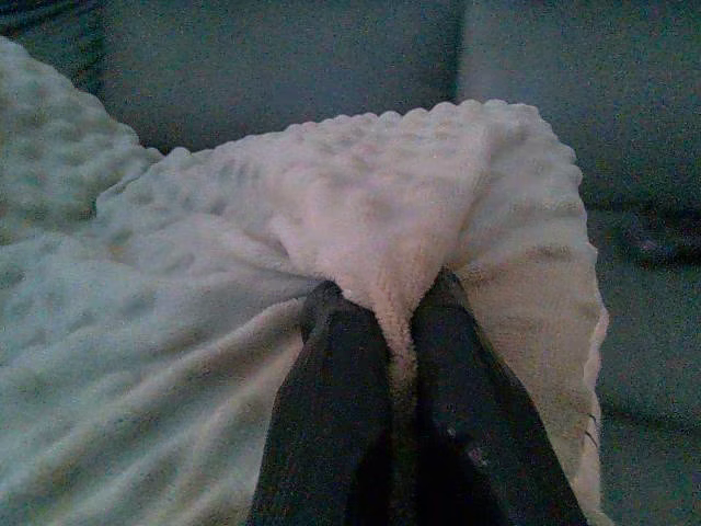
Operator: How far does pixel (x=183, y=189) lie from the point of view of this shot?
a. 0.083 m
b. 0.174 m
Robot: b
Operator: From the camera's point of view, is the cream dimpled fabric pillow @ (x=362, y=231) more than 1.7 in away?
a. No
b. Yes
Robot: b
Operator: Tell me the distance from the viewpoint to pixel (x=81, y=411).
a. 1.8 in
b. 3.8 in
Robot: b
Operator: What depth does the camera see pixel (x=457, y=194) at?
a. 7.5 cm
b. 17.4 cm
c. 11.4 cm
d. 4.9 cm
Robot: c
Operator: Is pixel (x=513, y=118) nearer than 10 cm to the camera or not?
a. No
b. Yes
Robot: a
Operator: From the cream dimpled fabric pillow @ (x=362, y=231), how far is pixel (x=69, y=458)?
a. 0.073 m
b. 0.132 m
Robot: a
